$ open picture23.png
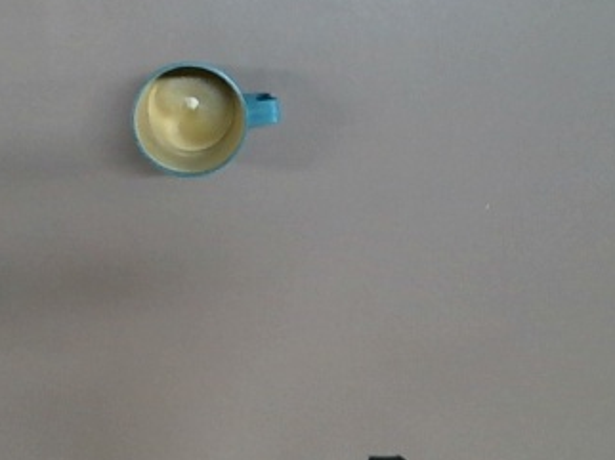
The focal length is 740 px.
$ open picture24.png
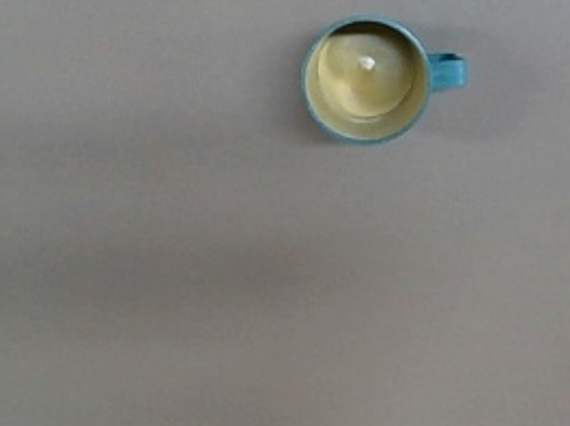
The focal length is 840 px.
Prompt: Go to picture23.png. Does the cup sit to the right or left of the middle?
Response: left

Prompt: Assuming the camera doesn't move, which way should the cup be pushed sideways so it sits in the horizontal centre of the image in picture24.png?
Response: left

